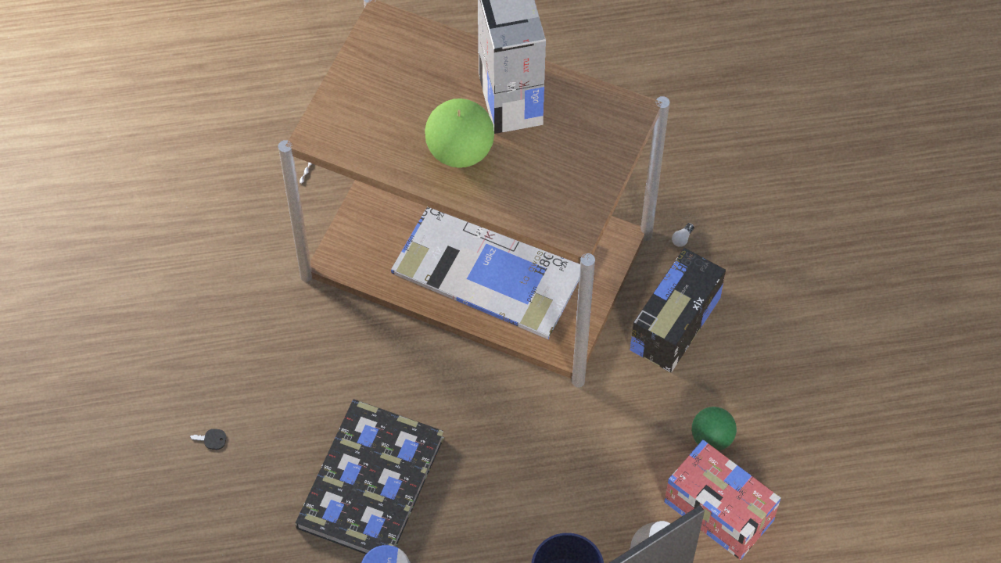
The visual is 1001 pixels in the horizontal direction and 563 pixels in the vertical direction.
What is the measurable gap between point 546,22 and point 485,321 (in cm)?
50.0

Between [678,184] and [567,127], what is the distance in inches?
14.85

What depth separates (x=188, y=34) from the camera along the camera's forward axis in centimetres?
295.0

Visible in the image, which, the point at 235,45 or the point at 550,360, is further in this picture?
the point at 235,45

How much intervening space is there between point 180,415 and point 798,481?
0.79 meters

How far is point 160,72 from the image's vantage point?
9.577ft

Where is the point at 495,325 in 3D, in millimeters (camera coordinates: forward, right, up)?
(2705, -7, -58)

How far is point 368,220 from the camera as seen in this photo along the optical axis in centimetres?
278.2

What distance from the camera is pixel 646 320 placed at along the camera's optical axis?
2639 mm

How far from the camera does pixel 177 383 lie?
268.3 cm

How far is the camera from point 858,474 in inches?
103.26

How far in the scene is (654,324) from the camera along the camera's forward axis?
2.64m

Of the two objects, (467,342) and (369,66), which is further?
(467,342)

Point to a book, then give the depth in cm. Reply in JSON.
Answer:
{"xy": [488, 271], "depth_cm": 273.3}

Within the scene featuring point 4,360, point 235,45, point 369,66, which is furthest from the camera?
point 235,45

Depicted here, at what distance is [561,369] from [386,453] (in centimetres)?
25.3

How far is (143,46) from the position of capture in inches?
115.77

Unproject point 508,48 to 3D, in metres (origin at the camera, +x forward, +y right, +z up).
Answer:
(2.340, 0.009, 0.263)
